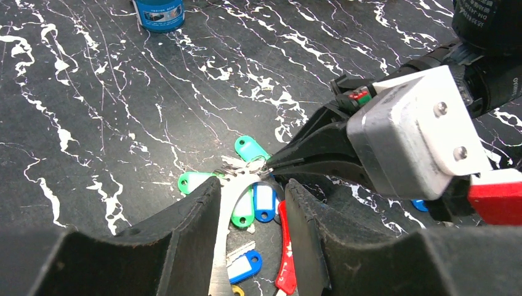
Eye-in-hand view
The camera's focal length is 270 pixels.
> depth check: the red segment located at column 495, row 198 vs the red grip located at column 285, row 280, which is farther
The red grip is the more distant one.
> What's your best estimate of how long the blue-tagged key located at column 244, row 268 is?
Around 3.1 cm long.
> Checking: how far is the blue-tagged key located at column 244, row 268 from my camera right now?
22.5 cm from the camera.
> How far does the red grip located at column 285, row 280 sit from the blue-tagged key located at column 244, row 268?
They're about 3.6 cm apart.
